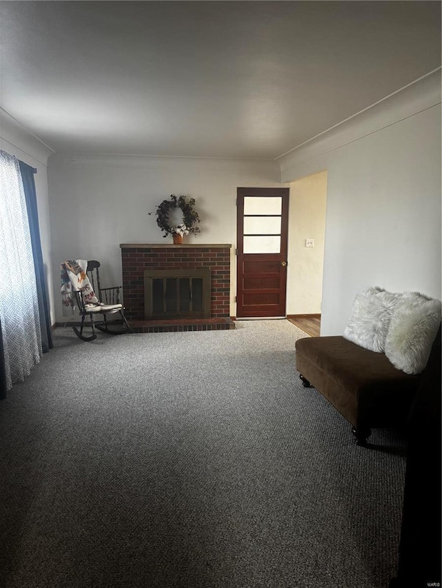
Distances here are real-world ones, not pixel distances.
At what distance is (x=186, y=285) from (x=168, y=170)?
1722mm

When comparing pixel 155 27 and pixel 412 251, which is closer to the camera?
pixel 155 27

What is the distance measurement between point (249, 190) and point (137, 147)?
1.84 meters

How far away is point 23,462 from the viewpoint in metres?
2.46

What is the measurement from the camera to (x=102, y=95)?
2.96m

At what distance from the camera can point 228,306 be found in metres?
6.18

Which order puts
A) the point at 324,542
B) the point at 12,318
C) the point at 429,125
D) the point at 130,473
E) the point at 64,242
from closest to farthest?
the point at 324,542
the point at 130,473
the point at 429,125
the point at 12,318
the point at 64,242

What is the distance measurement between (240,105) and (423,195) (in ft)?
5.21

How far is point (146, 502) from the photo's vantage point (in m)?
2.11

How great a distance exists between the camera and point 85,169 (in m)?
5.72

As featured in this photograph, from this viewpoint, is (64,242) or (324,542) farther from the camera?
(64,242)

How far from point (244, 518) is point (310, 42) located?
2.49 metres

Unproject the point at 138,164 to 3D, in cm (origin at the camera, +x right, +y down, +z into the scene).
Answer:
(-120, -189, 581)

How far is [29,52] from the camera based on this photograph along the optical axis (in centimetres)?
224

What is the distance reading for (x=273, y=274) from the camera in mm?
6273

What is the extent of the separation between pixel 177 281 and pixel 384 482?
13.8 ft

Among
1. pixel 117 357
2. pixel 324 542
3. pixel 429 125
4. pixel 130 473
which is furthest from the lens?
pixel 117 357

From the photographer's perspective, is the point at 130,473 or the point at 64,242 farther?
the point at 64,242

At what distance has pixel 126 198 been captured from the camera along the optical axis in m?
5.87

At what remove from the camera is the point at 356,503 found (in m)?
2.10

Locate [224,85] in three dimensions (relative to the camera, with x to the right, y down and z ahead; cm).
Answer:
(3, -144, 276)

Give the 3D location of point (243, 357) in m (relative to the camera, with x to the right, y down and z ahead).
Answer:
(0.25, 0.71, 4.49)

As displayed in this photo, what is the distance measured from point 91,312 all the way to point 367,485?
12.9 ft
